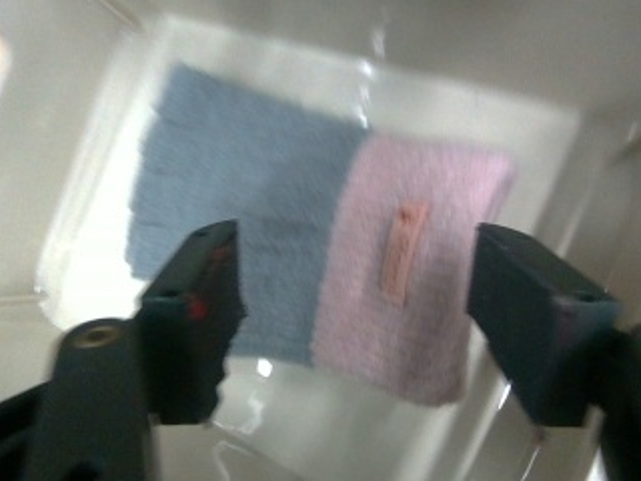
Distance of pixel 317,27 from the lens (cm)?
18cm.
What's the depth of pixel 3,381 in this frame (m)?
0.17m.
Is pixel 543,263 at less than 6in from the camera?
Yes.
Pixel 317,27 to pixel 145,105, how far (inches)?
4in.
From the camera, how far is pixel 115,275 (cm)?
22cm.
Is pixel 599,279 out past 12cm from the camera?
Yes.
